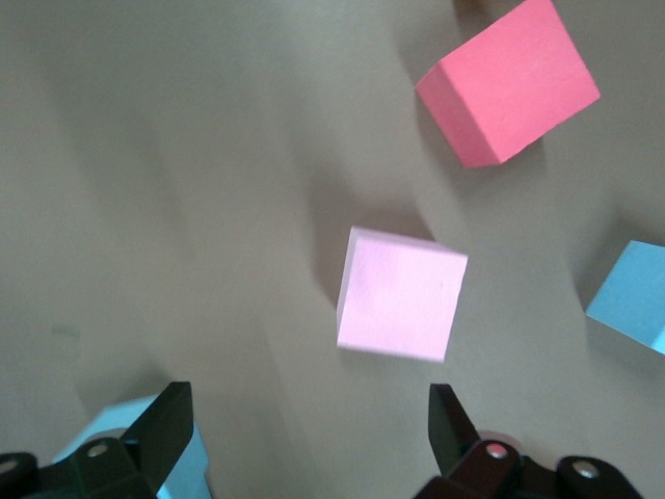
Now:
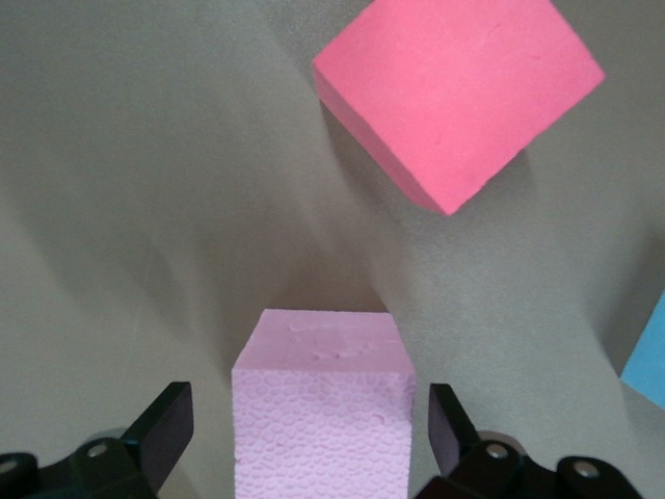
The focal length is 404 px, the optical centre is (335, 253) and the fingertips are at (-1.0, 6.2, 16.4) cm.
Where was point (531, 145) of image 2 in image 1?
[551, 133]
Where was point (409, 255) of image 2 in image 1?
[455, 204]
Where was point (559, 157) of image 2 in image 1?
[564, 152]
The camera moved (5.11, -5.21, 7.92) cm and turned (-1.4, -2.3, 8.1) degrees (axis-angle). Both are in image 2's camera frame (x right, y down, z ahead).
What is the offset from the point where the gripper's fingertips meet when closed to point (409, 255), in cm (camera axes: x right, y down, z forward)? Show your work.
Match in image 1: (455, 204)
Lens distortion: small
Corrected for the turn = (455, 204) rotated by (1.4, 2.3, -8.1) degrees = (464, 175)
Disparity in y = 175 - 255 = -80 px
Pixels from centre = 175 - 253 = -78 px
Depth = (focal length * move down - pixels from centre * move ahead) / disparity = (404 * (-5.21) - (-78) * 7.92) / (-80) = (-2104.84 - (-617.76)) / (-80) = -1487.08 / (-80) = 18.6 cm
Right of the camera = (x - centre x) * depth / focal length = (409 - 335) * 18.6 / 404 = 3.4 cm
Down from the camera = (y - centre y) * depth / focal length = (255 - 253) * 18.6 / 404 = 0.1 cm
Offset = (right, down, depth) - fingertips = (3.4, 0.1, 18.6) - (-1.0, 6.2, 16.4) = (4.4, -6.1, 2.2) cm
Would closing now pinch that exact spot? no
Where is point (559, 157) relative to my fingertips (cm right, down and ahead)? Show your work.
Match in image 1: (564, 152)
Lens distortion: small
Corrected for the turn = (564, 152) rotated by (1.4, 2.3, -8.1) degrees = (570, 105)
Disparity in y = 105 - 157 = -52 px
Pixels from centre = 105 - 253 = -148 px
Depth = (focal length * move down - pixels from centre * move ahead) / disparity = (404 * (-5.21) - (-148) * 7.92) / (-52) = (-2104.84 - (-1172.16)) / (-52) = -932.68 / (-52) = 17.9 cm
Right of the camera = (x - centre x) * depth / focal length = (559 - 335) * 17.9 / 404 = 9.9 cm
Down from the camera = (y - centre y) * depth / focal length = (157 - 253) * 17.9 / 404 = -4.3 cm
Offset = (right, down, depth) - fingertips = (9.9, -4.3, 17.9) - (-1.0, 6.2, 16.4) = (10.9, -10.5, 1.5) cm
Would closing now pinch that exact spot? no
